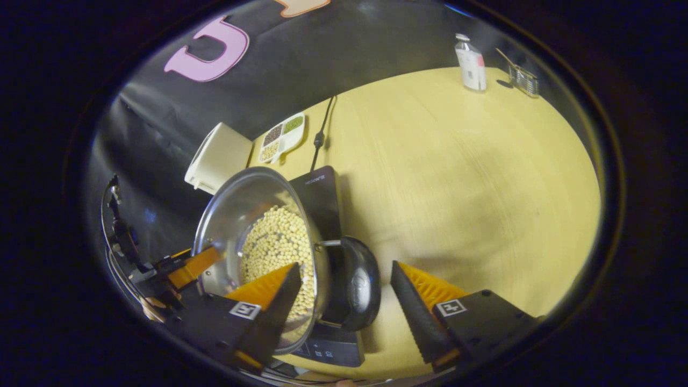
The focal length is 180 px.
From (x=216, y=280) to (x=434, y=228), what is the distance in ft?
1.176

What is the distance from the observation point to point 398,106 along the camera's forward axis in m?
0.305

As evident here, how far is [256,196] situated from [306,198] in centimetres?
7.3

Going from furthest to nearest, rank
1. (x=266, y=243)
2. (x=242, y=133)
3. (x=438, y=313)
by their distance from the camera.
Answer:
(x=242, y=133)
(x=266, y=243)
(x=438, y=313)

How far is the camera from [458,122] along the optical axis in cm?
23.0

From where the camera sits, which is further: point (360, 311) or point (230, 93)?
point (230, 93)

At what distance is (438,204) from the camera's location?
0.200 metres

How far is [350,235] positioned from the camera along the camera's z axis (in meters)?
0.239

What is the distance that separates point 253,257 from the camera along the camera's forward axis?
0.228 metres

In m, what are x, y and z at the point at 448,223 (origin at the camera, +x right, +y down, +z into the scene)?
(0.128, 0.037, 0.184)

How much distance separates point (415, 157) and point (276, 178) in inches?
7.89

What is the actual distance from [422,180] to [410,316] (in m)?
0.197

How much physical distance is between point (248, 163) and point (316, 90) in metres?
0.326

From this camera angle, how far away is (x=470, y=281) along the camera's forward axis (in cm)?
14.0

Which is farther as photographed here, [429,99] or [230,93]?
[230,93]

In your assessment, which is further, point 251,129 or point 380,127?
point 251,129

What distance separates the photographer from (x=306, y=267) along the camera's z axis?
182 mm

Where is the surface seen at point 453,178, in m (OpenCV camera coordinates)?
(0.150, -0.031, 0.203)

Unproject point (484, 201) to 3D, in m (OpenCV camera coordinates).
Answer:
(0.181, 0.006, 0.170)

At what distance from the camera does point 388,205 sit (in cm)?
23.3

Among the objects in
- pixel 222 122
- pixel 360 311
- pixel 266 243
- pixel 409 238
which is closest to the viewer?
pixel 360 311

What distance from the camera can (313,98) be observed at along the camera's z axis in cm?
42.6

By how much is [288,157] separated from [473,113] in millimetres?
416
